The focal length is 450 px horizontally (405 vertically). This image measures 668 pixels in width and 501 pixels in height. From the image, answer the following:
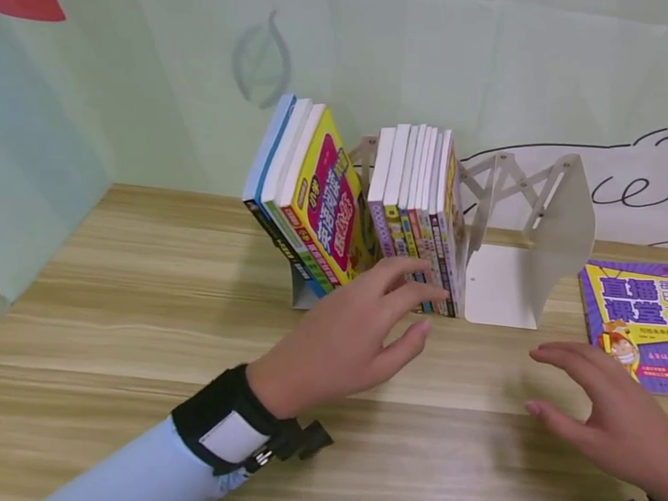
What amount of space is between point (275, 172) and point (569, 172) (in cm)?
33.5

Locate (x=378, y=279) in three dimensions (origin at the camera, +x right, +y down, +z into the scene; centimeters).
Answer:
(3.5, 2.5, 34.8)

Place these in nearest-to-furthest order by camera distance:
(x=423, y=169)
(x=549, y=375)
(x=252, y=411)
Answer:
(x=252, y=411) < (x=423, y=169) < (x=549, y=375)

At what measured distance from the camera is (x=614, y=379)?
335 millimetres

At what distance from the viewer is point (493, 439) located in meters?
0.453

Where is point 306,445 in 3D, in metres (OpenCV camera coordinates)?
(-0.020, 0.170, 0.362)

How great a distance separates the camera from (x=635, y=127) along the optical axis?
1.554ft

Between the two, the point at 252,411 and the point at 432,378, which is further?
the point at 432,378

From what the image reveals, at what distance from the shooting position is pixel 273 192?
1.265 ft

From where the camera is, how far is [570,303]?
549 millimetres

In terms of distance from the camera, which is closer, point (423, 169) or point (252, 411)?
point (252, 411)

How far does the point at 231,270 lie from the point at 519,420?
0.398 meters

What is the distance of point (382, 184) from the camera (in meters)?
0.426

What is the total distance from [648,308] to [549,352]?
0.267 metres

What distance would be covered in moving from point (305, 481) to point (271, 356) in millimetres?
172

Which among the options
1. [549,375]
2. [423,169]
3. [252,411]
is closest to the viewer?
[252,411]

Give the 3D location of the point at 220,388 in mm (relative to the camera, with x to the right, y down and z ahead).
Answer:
(-76, 106, 331)

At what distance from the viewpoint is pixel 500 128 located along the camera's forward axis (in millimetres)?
506

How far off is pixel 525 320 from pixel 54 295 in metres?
0.572

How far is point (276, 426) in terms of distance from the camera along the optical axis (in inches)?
12.85

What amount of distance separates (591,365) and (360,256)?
28.4 cm

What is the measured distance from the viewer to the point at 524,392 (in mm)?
484

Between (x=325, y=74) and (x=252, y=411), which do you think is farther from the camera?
(x=325, y=74)
